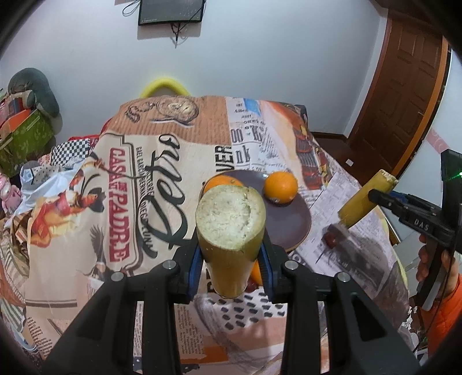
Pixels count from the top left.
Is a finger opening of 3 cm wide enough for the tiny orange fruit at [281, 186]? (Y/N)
N.
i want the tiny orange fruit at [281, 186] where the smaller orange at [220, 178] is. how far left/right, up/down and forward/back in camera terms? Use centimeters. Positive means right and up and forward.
(-10.4, +1.2, -3.5)
